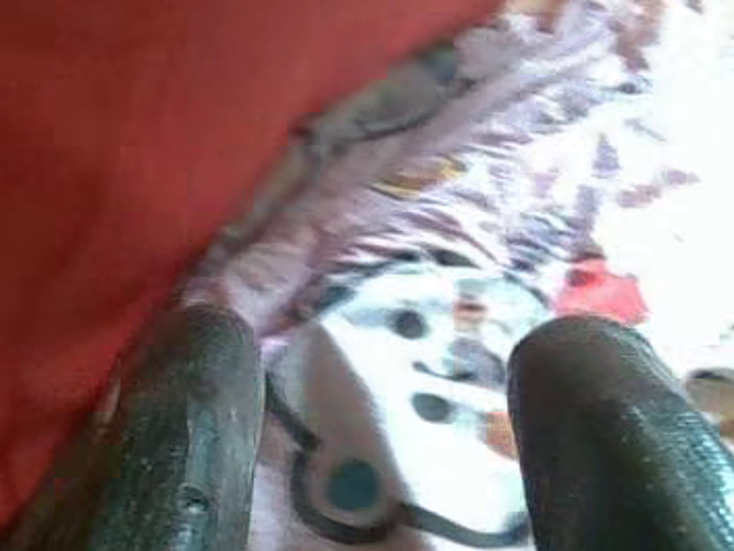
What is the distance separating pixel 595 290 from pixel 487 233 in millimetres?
72

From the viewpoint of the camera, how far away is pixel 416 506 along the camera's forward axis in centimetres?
36.0

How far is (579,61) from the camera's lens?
744mm

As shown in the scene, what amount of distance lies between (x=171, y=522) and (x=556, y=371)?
1.84 inches

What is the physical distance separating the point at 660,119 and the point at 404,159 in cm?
18.9

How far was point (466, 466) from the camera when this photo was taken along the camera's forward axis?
380mm

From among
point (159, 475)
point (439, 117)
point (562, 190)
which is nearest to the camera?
point (159, 475)

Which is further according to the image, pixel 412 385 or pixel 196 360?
pixel 412 385

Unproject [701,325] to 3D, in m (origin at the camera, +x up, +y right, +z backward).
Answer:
(-0.029, 0.192, -0.491)

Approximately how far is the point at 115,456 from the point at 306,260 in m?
0.46

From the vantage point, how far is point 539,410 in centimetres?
9.2

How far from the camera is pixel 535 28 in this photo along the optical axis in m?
0.79

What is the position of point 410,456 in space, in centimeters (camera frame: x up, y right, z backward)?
(-8.2, 1.9, -37.7)

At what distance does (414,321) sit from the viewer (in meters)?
0.45

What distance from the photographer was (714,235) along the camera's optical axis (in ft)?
1.84

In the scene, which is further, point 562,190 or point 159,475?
point 562,190

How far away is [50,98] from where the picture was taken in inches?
8.39

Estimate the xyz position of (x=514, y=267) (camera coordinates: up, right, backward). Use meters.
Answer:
(0.004, 0.087, -0.503)

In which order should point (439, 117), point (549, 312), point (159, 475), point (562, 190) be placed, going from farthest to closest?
point (439, 117)
point (562, 190)
point (549, 312)
point (159, 475)

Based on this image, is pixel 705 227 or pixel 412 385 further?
pixel 705 227

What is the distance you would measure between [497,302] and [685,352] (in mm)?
106

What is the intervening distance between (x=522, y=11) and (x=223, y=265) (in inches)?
17.65

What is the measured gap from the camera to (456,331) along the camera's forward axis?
17.69 inches
